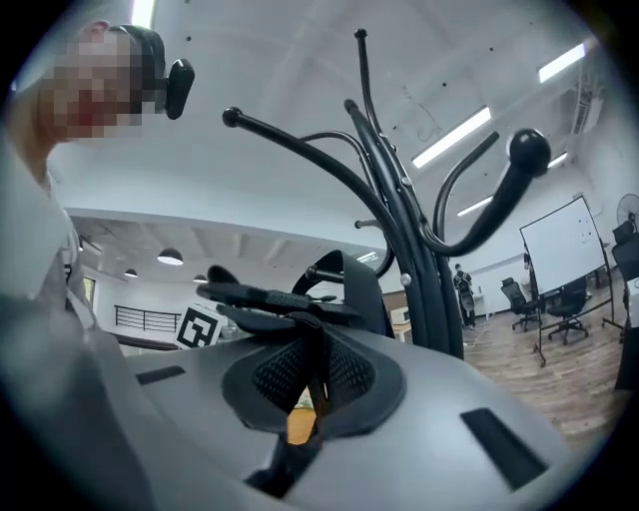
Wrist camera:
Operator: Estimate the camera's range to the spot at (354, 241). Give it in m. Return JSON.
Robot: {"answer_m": 2.31}
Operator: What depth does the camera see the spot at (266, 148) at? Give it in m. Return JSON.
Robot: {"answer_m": 2.10}
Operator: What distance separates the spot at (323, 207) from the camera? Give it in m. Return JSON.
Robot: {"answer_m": 2.25}
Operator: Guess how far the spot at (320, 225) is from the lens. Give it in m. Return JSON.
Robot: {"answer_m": 2.08}
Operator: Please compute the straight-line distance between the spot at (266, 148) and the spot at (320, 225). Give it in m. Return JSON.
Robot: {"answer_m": 1.60}
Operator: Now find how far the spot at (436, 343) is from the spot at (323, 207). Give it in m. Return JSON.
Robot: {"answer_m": 2.29}
